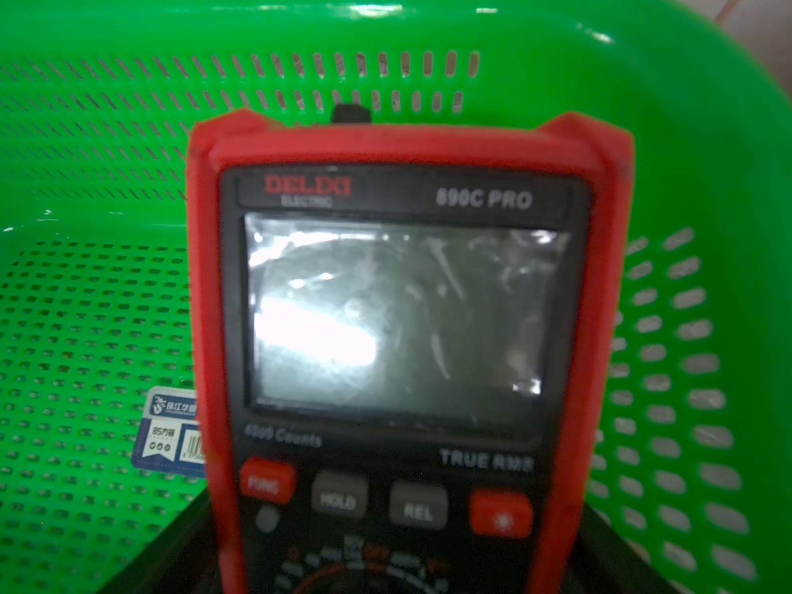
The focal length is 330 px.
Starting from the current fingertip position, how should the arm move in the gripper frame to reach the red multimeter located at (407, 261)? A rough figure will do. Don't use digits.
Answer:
three millimetres to the right, sixty-eight millimetres up, eleven millimetres back
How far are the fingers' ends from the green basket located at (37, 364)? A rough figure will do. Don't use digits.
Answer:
two hundred eleven millimetres
